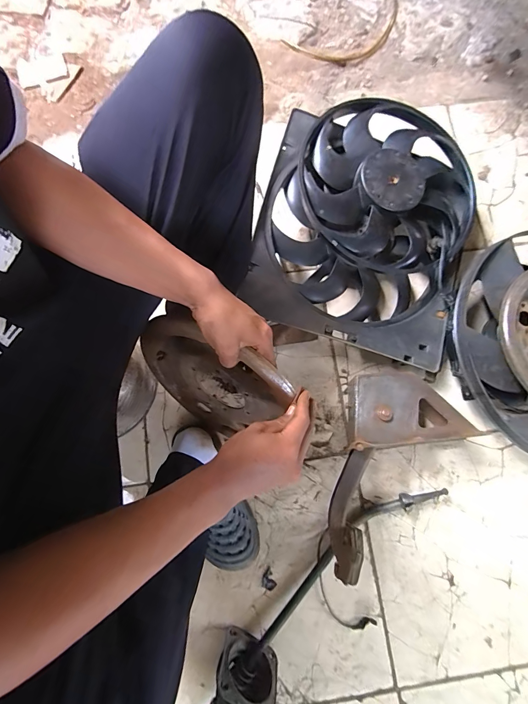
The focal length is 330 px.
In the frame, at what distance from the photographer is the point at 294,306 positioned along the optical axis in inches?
24.48

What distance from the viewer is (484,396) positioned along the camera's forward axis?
1.911ft

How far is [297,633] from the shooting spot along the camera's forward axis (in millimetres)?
588

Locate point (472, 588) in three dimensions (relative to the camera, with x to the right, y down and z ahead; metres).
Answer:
(0.378, 0.428, 0.597)

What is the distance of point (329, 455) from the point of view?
0.66 meters

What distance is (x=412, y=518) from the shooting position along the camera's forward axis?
628 mm

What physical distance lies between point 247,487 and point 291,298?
1.224 ft

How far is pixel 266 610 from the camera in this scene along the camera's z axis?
0.59 meters

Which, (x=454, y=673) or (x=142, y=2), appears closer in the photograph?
(x=454, y=673)

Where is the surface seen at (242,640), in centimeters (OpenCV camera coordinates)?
(-3.7, 50.3, 57.4)

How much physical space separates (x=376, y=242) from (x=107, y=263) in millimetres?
515

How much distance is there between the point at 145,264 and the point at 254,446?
23.7 centimetres

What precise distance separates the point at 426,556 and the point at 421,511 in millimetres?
78

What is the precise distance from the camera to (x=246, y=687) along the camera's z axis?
20.86 inches

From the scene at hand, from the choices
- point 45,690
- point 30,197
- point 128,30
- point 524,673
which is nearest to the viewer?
point 45,690

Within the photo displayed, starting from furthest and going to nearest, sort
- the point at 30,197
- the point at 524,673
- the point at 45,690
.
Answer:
the point at 524,673 → the point at 30,197 → the point at 45,690

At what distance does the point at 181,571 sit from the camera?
39.8cm

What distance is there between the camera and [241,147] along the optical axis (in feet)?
1.33

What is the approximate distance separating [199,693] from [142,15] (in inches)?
58.69

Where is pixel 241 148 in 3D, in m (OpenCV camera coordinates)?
(-0.028, -0.251, 0.407)

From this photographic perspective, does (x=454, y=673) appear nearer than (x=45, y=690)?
No

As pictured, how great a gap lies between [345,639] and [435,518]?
270 mm

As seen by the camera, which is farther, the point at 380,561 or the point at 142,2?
the point at 142,2
